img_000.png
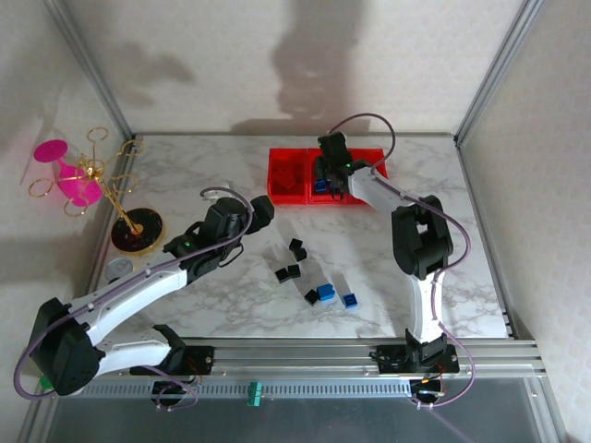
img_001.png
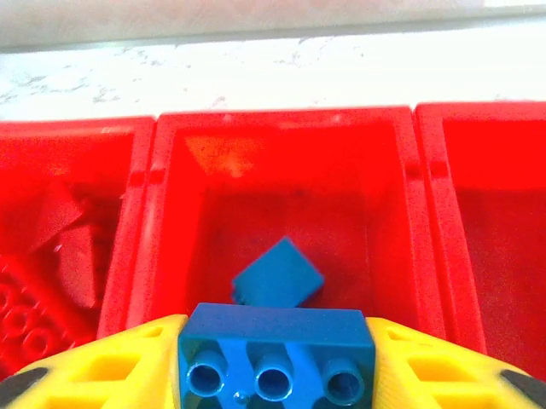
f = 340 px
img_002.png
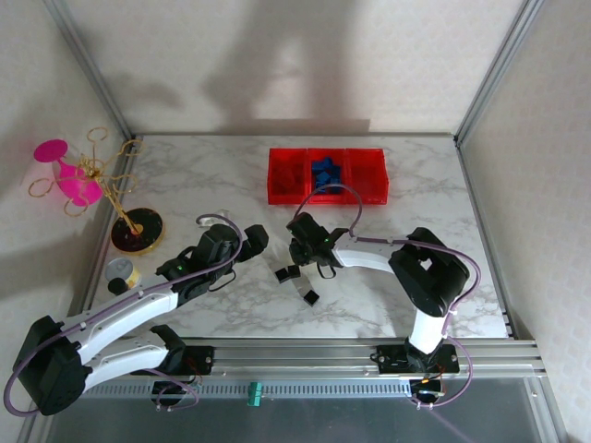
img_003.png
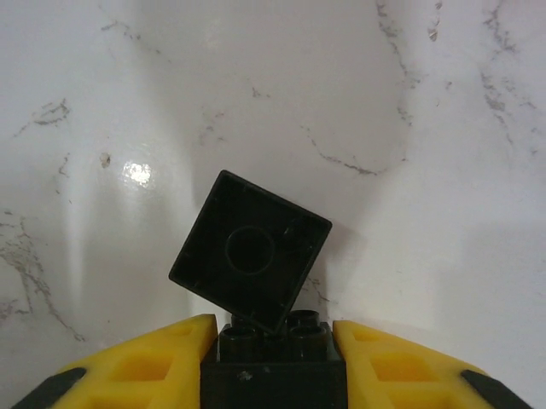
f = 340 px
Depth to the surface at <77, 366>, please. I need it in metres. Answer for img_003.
0.065 m
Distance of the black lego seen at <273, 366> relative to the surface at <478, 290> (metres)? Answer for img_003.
0.069 m
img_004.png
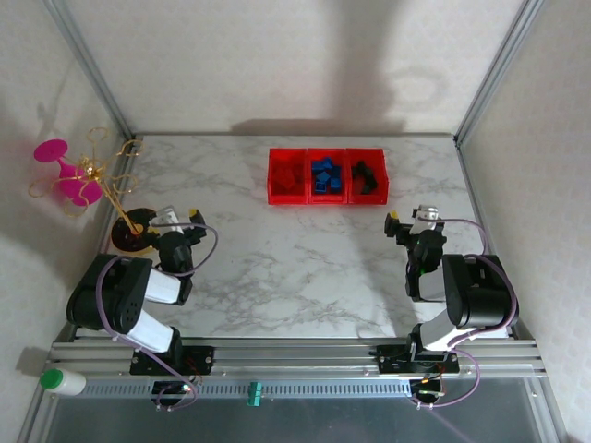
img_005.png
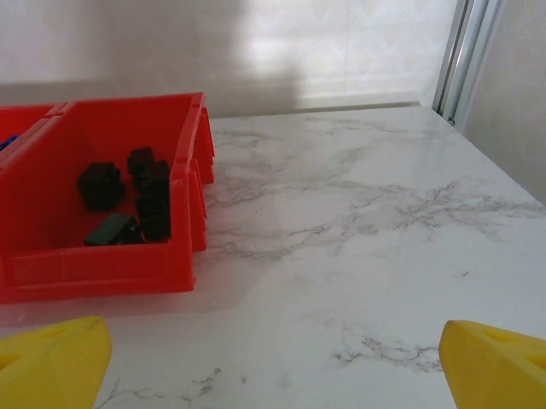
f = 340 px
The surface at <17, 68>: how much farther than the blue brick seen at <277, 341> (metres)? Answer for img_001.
0.216 m
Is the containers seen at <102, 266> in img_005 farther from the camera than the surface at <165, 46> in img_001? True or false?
false
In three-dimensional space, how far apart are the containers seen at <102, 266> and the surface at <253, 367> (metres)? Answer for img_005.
0.104 m
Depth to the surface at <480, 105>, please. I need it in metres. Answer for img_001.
0.149 m
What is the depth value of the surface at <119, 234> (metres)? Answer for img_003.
0.112 m
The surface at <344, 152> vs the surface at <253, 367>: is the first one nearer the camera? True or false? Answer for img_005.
false
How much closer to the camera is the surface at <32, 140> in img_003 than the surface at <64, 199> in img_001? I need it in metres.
0.084 m
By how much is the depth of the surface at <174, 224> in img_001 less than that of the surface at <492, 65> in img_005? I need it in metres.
0.250 m
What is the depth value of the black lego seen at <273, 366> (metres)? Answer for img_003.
0.072 m
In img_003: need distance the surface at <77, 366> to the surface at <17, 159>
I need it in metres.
0.088 m
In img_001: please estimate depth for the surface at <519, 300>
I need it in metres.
0.189 m
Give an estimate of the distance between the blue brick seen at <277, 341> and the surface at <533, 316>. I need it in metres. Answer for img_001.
0.184 m
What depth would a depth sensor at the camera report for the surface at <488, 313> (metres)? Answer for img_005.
0.203 m
